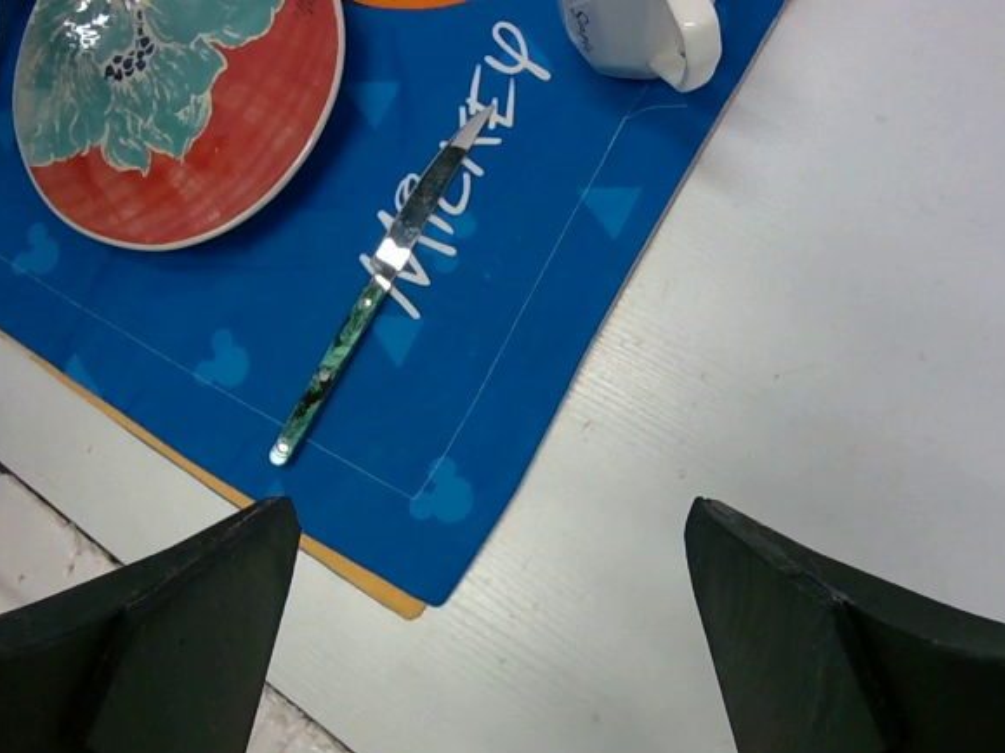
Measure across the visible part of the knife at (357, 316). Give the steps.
Physical size: about 22.2 cm
Endpoints: (273, 464), (469, 120)
Size in the image = sqrt((469 - 273)^2 + (464 - 120)^2) = 396 px
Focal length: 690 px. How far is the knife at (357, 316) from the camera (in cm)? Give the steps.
Depth = focal length * physical size / size in the image = 690 * 22.2 / 396 = 38.7 cm
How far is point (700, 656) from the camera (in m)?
0.335
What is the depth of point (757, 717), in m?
0.107
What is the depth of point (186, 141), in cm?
40.9
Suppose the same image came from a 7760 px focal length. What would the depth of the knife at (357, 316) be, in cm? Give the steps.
Depth = focal length * physical size / size in the image = 7760 * 22.2 / 396 = 435.0 cm
